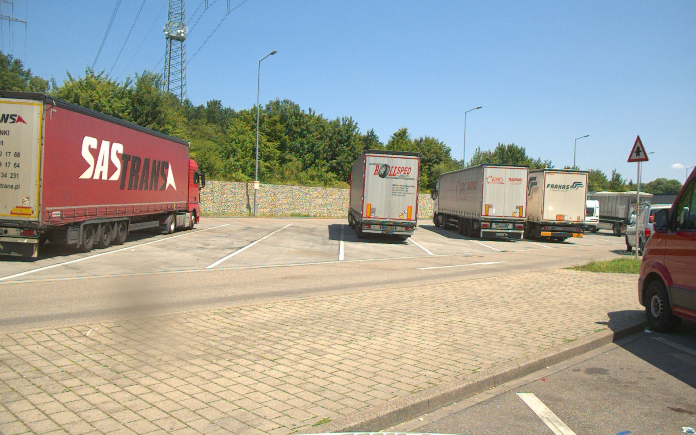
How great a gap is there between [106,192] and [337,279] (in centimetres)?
935

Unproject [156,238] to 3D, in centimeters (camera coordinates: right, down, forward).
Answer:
(-772, 80, 2382)

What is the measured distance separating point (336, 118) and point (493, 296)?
55.1 m

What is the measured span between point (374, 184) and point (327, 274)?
41.5ft

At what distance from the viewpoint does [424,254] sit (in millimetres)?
22329

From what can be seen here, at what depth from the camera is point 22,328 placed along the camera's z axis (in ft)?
23.9

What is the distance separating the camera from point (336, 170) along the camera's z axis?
60.0m

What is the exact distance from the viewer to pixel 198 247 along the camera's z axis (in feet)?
68.6

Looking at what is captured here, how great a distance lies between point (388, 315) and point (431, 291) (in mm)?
2525

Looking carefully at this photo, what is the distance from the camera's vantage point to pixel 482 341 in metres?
6.70

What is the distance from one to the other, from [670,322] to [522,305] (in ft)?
6.95

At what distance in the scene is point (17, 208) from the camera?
582 inches

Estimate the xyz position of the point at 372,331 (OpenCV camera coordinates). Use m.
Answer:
(0.28, 1.28, 6.98)

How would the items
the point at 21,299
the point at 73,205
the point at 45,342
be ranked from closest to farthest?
the point at 45,342, the point at 21,299, the point at 73,205

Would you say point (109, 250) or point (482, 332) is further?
point (109, 250)

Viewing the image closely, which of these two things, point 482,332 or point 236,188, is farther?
point 236,188

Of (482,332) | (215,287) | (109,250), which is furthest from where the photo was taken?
(109,250)

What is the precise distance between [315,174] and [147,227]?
3409 cm

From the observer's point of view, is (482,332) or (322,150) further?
(322,150)

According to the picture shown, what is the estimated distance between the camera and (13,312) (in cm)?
840

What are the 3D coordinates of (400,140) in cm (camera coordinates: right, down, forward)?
(623, -874, 6987)

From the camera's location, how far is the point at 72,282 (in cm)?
1202

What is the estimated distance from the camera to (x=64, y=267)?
46.8ft
